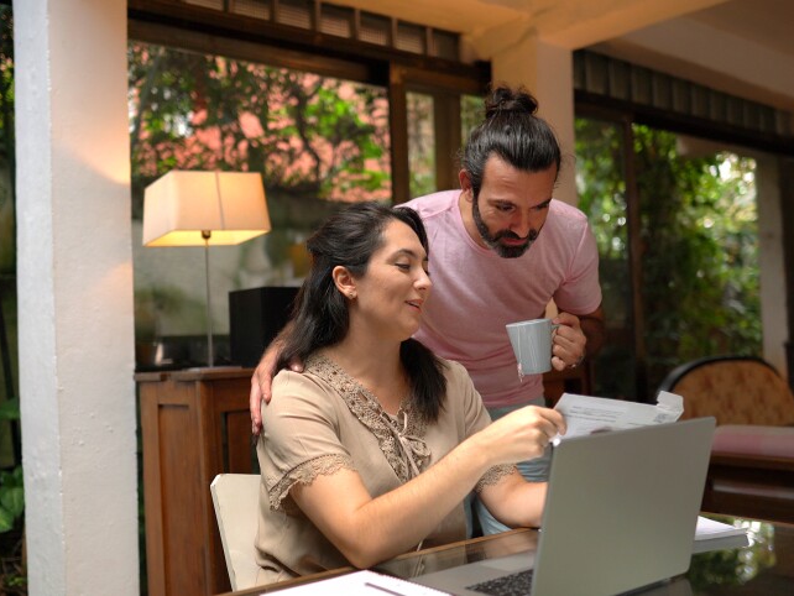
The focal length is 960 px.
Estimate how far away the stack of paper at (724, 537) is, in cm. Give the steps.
Opposite edges: (695, 534), (749, 534)
True size ≈ 8.6 cm
Size in pixels = 749 − 695 = 54 px
Distance from the camera = focal length × true size / size in pixels = 960 × 8.6 / 54 = 152.9 cm
